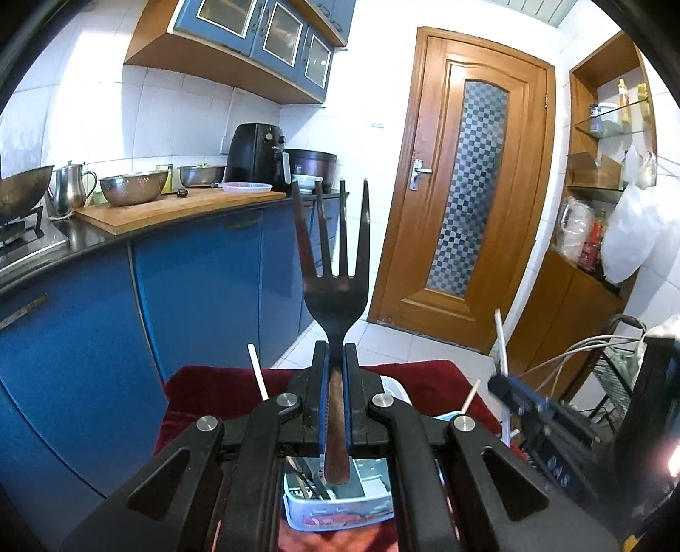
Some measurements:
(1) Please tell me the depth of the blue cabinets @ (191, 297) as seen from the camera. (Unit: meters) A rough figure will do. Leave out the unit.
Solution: 0.59
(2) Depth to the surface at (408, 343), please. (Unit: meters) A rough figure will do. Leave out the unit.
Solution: 1.55
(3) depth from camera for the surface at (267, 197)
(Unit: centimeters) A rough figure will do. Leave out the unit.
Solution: 76
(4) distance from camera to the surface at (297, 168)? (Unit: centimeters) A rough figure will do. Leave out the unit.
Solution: 124
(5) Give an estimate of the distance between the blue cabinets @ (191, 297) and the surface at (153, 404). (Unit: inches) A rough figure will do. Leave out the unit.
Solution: 12
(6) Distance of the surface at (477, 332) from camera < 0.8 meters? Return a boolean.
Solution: false
